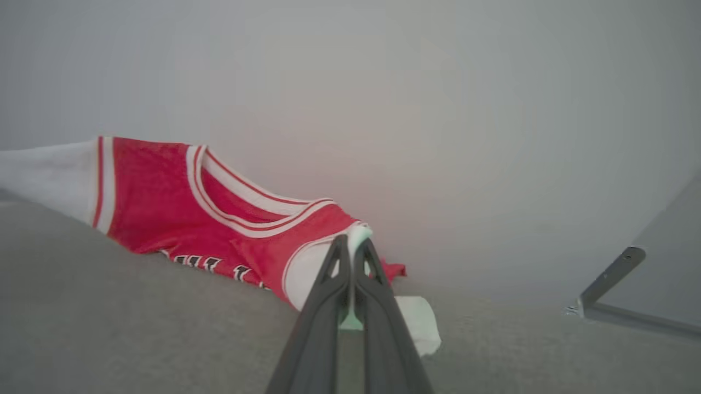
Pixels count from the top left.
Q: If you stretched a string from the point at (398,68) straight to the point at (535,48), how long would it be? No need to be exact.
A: 5 inches
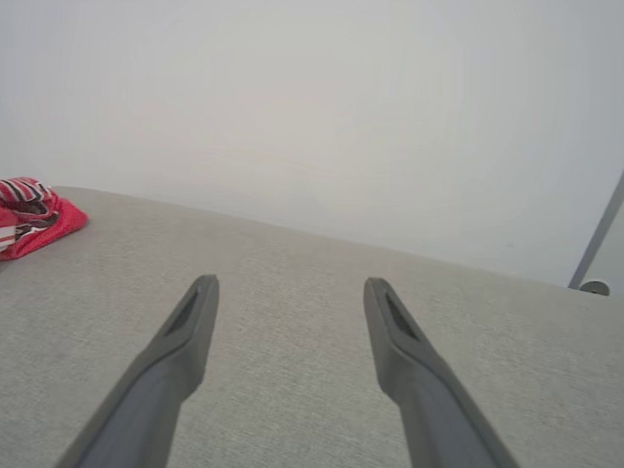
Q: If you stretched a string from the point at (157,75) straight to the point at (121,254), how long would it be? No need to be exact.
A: 16 inches
